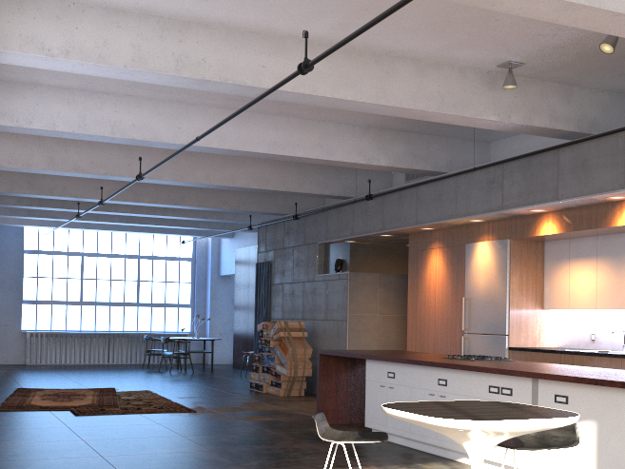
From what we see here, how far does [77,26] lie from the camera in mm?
7189

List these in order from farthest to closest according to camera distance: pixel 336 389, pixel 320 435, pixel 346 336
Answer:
pixel 346 336
pixel 336 389
pixel 320 435

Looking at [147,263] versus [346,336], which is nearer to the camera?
[346,336]

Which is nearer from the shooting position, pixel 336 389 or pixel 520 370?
pixel 520 370

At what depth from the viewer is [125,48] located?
7.34 metres

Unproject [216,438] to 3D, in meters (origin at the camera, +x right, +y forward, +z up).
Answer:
(-1.08, 9.32, -2.28)

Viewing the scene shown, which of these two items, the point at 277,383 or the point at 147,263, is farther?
the point at 147,263

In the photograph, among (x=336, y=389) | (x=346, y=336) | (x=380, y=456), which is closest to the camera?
(x=380, y=456)

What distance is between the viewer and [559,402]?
265 inches

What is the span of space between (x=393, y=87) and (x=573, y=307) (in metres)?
4.01

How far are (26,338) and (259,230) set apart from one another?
25.7ft

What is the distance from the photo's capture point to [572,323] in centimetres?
1083

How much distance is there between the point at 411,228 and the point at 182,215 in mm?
7118

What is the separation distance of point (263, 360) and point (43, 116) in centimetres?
693

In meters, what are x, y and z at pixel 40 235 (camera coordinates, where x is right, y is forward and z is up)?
(-7.19, 22.41, -0.04)

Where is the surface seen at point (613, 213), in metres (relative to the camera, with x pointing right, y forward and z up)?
(3.30, 9.26, 0.23)

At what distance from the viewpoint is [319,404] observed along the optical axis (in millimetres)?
10662

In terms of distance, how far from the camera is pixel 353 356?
9853mm

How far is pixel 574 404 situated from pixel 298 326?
8513 mm

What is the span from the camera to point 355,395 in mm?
10887

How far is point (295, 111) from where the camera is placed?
10.8 metres

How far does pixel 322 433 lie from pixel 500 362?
402 cm

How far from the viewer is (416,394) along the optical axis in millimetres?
8743
